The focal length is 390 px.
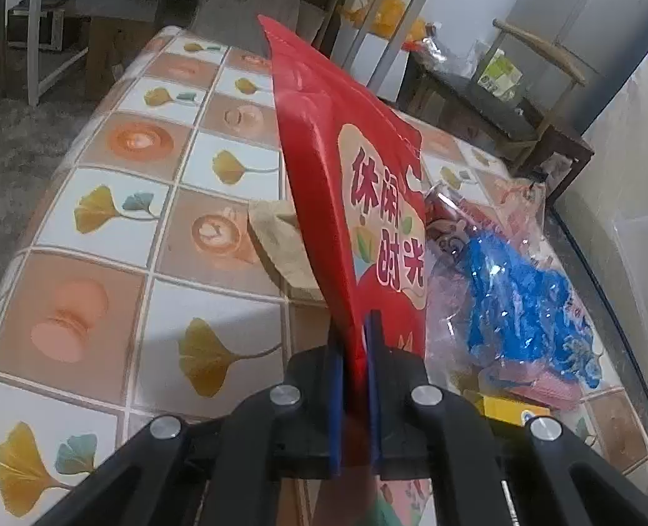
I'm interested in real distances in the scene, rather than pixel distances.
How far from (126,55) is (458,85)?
114.0cm

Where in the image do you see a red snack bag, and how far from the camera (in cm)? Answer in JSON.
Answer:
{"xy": [355, 180], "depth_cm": 10.8}

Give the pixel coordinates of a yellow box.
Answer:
(511,408)

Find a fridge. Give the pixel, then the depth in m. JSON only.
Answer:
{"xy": [592, 11], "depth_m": 1.233}

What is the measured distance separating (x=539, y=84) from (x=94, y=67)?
6.558 ft

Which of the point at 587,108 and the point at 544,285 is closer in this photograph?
the point at 544,285

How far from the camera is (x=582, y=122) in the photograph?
165.8 centimetres

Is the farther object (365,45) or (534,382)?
(365,45)

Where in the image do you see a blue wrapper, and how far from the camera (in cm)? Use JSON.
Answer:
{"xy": [517, 305], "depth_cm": 26.2}

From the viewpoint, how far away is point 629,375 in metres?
1.13

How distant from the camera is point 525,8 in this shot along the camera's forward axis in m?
1.63

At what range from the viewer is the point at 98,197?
26.4 centimetres

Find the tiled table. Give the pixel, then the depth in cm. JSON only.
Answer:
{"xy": [105, 205], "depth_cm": 26.3}

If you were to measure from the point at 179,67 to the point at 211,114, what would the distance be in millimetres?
130

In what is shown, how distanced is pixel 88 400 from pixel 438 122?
161.7 cm

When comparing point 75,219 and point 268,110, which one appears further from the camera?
point 268,110

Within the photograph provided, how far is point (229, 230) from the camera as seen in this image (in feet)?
0.99

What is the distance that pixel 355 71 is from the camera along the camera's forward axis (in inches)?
64.81

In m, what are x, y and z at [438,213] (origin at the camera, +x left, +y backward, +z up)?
(-0.102, -0.332, 0.044)

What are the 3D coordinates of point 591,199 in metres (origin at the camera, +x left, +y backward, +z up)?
(-1.312, -1.540, 0.289)

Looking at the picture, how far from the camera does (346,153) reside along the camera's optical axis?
4.16 inches

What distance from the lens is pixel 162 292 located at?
0.24 m
